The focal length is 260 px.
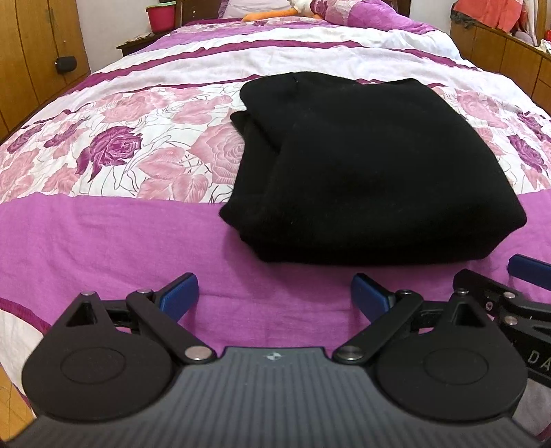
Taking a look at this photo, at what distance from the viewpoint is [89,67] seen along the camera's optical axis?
5.675 ft

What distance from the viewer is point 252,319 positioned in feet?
0.450

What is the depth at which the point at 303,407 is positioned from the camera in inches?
1.66

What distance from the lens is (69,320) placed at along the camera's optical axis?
0.063m

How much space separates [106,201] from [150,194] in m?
0.043

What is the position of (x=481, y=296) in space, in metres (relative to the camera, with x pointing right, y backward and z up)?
(0.112, -0.102, -0.044)

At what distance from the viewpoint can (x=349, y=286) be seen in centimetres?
14.8

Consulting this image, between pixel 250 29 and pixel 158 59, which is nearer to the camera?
pixel 158 59

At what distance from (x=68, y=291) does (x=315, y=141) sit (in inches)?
7.84

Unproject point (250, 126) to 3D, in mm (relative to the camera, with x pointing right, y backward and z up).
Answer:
(-22, -225, 82)

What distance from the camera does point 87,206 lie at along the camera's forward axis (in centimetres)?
18.2

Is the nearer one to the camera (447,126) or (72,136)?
(447,126)

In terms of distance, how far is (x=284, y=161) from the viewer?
13.6 cm

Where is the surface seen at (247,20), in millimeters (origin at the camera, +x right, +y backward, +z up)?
(-168, -1202, 1164)

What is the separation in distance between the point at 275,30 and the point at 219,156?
723 mm

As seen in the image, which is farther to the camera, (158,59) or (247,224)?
(158,59)

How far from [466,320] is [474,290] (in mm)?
56

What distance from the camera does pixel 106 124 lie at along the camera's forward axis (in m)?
0.278

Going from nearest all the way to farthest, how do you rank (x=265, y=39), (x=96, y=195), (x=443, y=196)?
(x=443, y=196) < (x=96, y=195) < (x=265, y=39)

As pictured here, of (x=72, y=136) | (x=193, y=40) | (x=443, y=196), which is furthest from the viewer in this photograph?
(x=193, y=40)

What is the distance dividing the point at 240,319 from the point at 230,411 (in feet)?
0.322

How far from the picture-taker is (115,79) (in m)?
0.498

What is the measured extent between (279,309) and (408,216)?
8.9 cm
